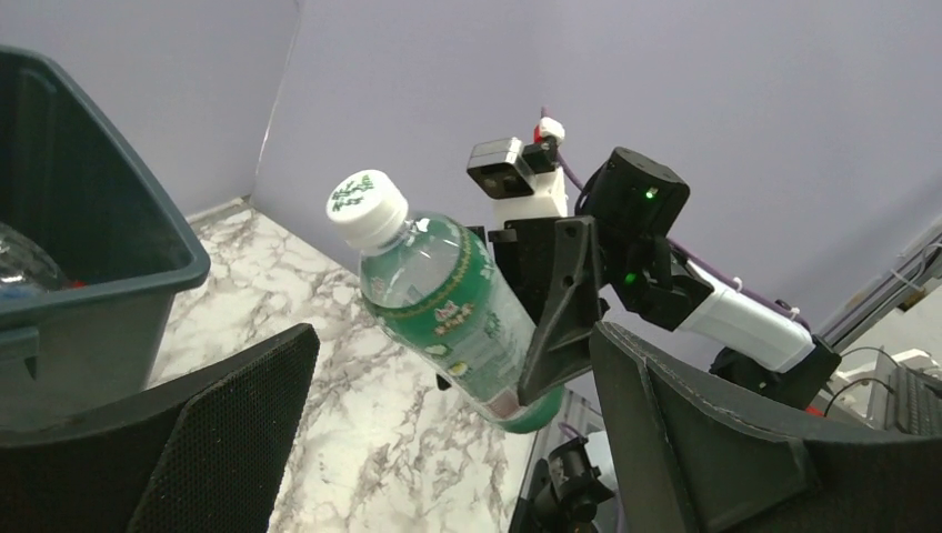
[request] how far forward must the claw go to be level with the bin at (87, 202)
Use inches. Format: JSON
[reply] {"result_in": 9.2}
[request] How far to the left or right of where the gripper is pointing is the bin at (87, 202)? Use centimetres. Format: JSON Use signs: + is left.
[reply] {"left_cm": 32.7}
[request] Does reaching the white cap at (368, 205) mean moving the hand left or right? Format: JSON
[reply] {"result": "left"}
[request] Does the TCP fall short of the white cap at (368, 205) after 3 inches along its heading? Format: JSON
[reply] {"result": false}
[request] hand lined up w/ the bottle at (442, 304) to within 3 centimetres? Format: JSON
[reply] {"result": false}
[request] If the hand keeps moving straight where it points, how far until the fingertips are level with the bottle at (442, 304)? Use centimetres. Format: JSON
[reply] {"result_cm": 4.4}
